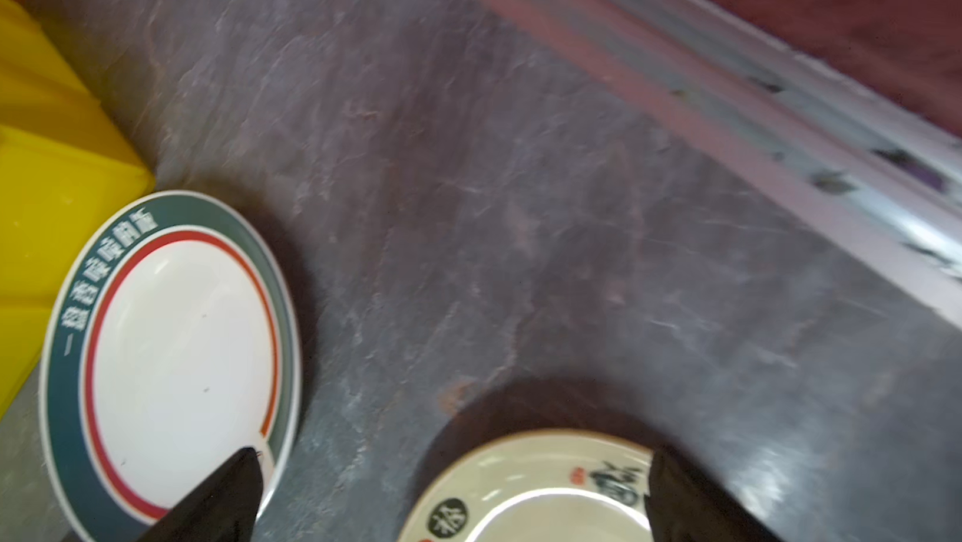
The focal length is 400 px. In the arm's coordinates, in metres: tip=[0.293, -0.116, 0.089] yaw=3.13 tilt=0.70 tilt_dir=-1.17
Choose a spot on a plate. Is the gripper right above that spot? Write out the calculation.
Plate: pixel (170, 371)
Going straight down, the gripper lands at: (510, 408)
Error right in the image ≈ -0.185 m
Error up in the image ≈ 0.008 m
Image right, in the arm's axes = (cos(yaw), sin(yaw)) = (cos(3.13), sin(3.13)) = (-1.000, 0.012)
Image up, in the arm's axes = (-sin(yaw), cos(yaw)) = (-0.012, -1.000)
Move = error right · image right + error up · image up = -0.185 · (-1.000, 0.012) + 0.008 · (-0.012, -1.000) = (0.185, -0.010) m
Goal = tip + move = (0.293, -0.116) + (0.185, -0.010) = (0.478, -0.126) m
Distance to move = √(0.185² + (-0.010)²) = 0.185 m
Lined up (within 0.02 m)? 0.185 ≥ 0.02, so no
